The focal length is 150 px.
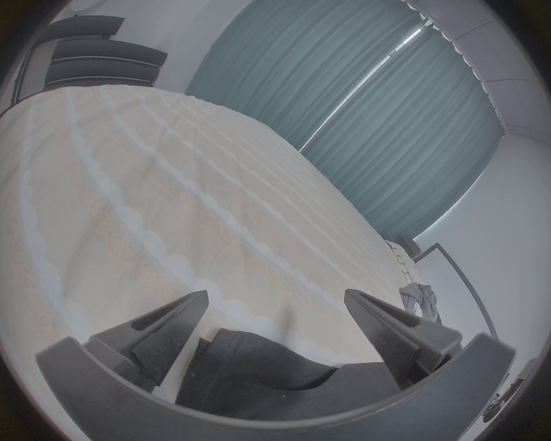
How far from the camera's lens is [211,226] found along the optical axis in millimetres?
143

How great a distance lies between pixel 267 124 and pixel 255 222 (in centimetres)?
151.0

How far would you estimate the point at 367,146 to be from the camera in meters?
1.189

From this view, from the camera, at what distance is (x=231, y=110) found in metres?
0.634

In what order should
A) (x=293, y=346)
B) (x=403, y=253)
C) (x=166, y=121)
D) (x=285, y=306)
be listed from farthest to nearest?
(x=403, y=253) → (x=166, y=121) → (x=285, y=306) → (x=293, y=346)

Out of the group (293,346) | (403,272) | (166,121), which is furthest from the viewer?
(403,272)

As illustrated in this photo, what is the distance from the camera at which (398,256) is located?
1.062m

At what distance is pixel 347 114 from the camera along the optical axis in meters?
1.108

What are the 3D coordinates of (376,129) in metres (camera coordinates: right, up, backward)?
(0.951, 0.857, -1.083)

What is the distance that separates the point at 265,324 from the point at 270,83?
1769 mm

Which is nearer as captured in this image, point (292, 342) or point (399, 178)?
point (292, 342)

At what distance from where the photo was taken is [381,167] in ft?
4.037

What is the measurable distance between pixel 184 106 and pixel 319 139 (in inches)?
50.68

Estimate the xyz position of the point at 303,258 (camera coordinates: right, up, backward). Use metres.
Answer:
(0.041, -0.054, -0.209)

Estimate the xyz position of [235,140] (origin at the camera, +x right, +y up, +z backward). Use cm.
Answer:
(-10.3, 20.9, -35.1)

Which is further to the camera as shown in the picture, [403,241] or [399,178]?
[403,241]

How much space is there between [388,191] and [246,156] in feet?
5.228

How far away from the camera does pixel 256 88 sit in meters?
1.192

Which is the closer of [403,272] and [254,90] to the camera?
[403,272]

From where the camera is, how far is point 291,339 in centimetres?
11.4

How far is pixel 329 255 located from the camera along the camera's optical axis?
267 millimetres

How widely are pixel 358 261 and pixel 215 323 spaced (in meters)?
0.376

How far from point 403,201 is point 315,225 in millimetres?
1652
